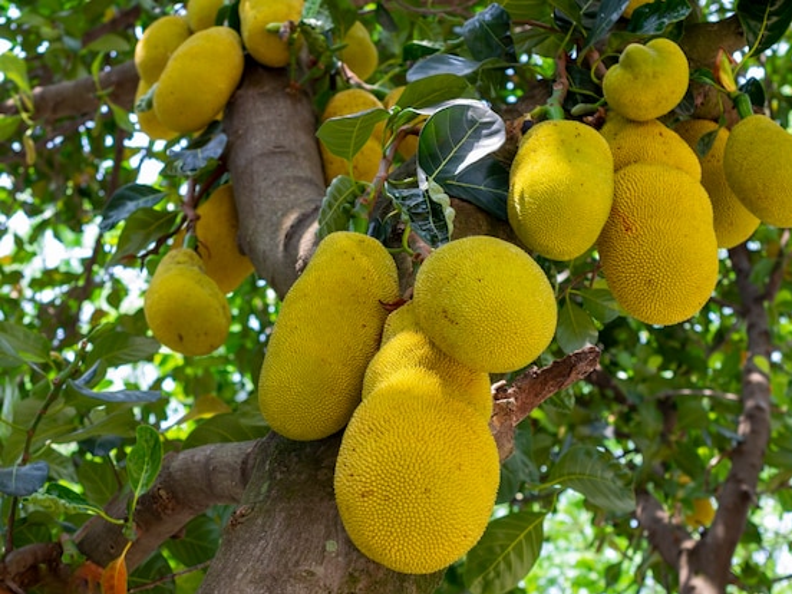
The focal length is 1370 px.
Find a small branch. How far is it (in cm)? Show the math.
Position in the image: (535, 393)
Endpoints: (491, 428), (594, 346)
Span in pixels = √((594 - 491)² + (428 - 346)²) = 132 px
Physical span ≈ 21.6 cm
Depth = focal length × physical span / span in pixels = 1370 × 21.6 / 132 = 224.2 cm
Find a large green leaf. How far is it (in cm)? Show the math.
Position in the image: (593, 478)
Endpoints: (558, 459), (634, 501)
Span in pixels = √((634 - 558)² + (501 - 459)²) = 87 px
Physical span ≈ 19.7 cm
Depth = focal length × physical span / span in pixels = 1370 × 19.7 / 87 = 310.2 cm
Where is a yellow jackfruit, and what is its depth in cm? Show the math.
Position in the image: (326, 336)
Endpoints: (287, 436), (366, 236)
Span in pixels = √((366 - 287)² + (436 - 236)²) = 215 px
Physical span ≈ 34.9 cm
Depth = focal length × physical span / span in pixels = 1370 × 34.9 / 215 = 222.4 cm
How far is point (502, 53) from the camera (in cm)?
284.3
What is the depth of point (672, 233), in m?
2.34
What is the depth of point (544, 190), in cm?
227.1
